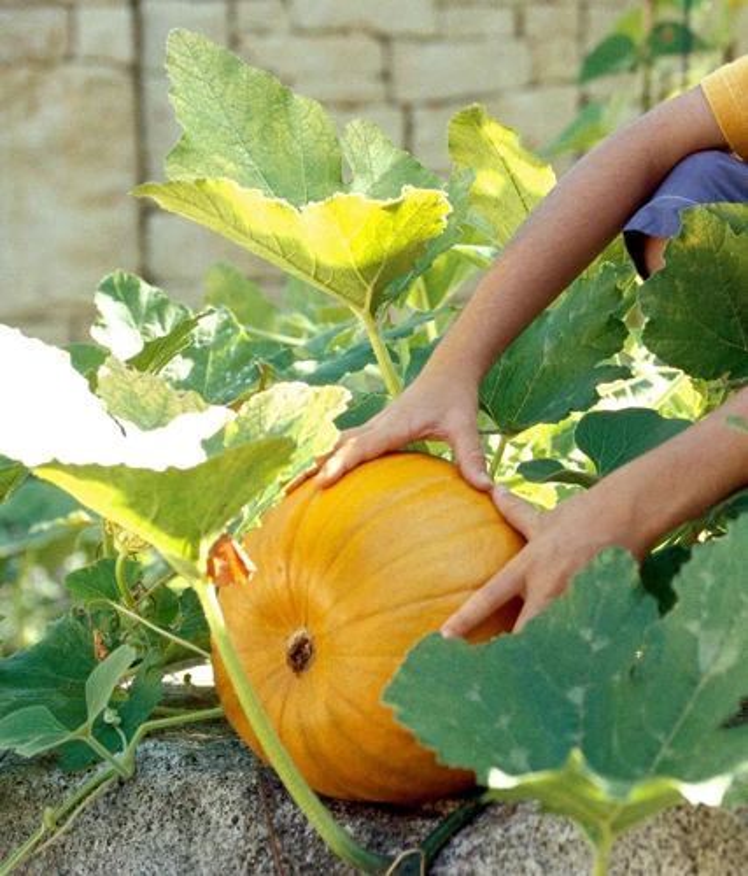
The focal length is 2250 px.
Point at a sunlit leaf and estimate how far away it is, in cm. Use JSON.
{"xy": [559, 356], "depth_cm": 191.7}
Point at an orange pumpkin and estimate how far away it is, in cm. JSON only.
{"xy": [358, 615], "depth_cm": 171.1}
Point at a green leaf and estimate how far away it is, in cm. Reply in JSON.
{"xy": [317, 232], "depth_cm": 184.0}
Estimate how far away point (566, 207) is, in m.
1.929
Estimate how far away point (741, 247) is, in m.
1.760
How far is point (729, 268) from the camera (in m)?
1.774
